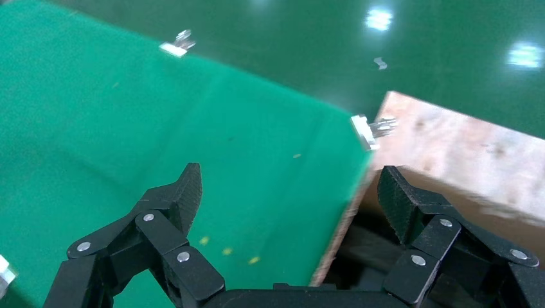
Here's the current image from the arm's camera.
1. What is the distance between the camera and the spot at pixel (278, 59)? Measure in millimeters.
Maybe 580 mm.
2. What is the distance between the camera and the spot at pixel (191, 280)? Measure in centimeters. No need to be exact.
7 cm from the camera.
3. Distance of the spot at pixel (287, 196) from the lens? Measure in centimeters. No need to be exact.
Estimated at 47 cm.
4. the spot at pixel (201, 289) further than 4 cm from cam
yep
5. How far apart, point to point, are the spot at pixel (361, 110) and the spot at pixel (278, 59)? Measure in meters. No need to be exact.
Looks like 0.20 m.
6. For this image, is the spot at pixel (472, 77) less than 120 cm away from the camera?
yep
